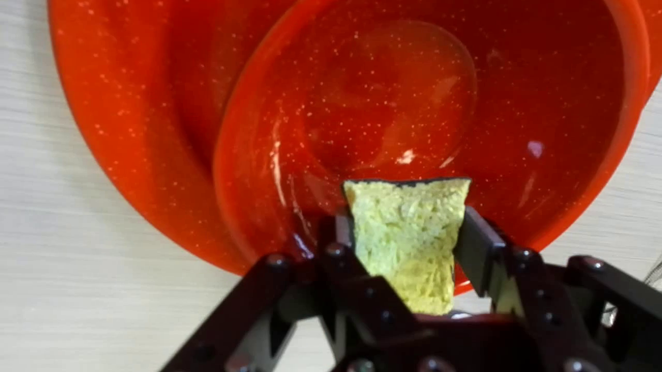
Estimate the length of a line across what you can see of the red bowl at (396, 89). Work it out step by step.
True size ≈ 16.3 cm
Opposite edges: (221, 129), (633, 129)
Size in the image = 633 - 221 = 412 px
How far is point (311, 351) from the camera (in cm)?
31.4
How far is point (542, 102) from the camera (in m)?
0.173
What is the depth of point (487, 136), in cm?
19.2
